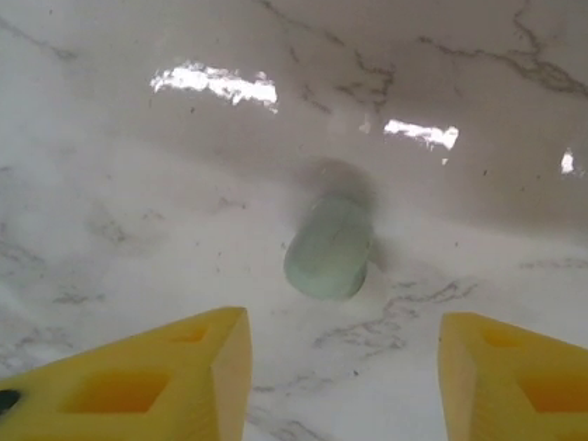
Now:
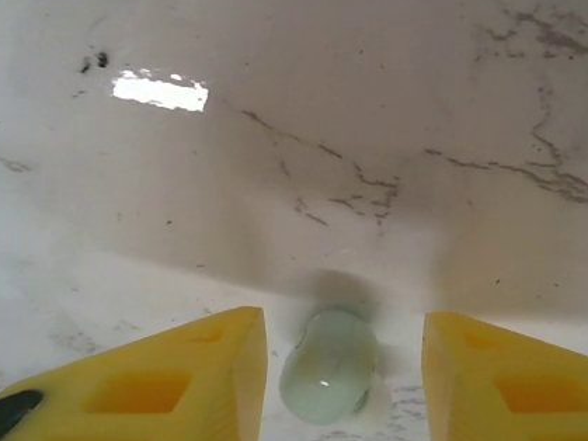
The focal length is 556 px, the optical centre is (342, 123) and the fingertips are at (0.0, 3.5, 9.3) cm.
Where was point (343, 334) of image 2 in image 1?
[342, 215]
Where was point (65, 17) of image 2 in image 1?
out of view
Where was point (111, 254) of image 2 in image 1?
[142, 142]
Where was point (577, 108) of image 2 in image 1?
out of view
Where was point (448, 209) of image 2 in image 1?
[439, 98]
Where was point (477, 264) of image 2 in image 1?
[466, 155]
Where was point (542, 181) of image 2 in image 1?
[523, 70]
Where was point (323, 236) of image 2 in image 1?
[327, 124]
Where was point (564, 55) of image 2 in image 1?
out of view
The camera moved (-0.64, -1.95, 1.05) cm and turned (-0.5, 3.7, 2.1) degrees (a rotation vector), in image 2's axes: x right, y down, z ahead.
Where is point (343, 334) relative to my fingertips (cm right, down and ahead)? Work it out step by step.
Same point in image 1: (342, 215)
Lens distortion: small
With the camera's turn undone = (342, 215) rotated by (0.5, -3.7, -2.1) degrees = (309, 211)
Disparity in y = 211 − 334 = -123 px
Pixels from centre = 211 − 123 = 88 px
Depth = (focal length × move down − pixels from centre × move ahead) ÷ disparity = (556 × (-1.95) − 88 × 1.05) ÷ (-123) = (-1084.2 − 92.4) ÷ (-123) = -1176.6 ÷ (-123) = 9.6 cm
Right of the camera = (x − centre x) × depth ÷ focal length = (343 − 342) × 9.6 ÷ 556 = 0.0 cm
Down from the camera = (y − centre y) × depth ÷ focal length = (334 − 123) × 9.6 ÷ 556 = 3.6 cm
From the fingertips = (right, down, depth) − fingertips = (0.0, 3.6, 9.6) − (0.0, 3.5, 9.3) = (0.0, 0.1, 0.3) cm
Between the fingers? yes
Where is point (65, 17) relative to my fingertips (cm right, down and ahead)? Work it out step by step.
Same point in image 1: out of view, so can't triangulate
Estimated depth ≈ 7.9 cm
Right of the camera = (x − centre x) × depth ÷ focal length = (65 − 342) × 7.9 ÷ 556 = -3.9 cm
Down from the camera = (y − centre y) × depth ÷ focal length = (17 − 123) × 7.9 ÷ 556 = -1.5 cm
From the fingertips = (right, down, depth) − fingertips = (-3.9, -1.5, 7.9) − (0.0, 3.5, 9.3) = (-3.9, -5.0, -1.4) cm
Between the fingers? no
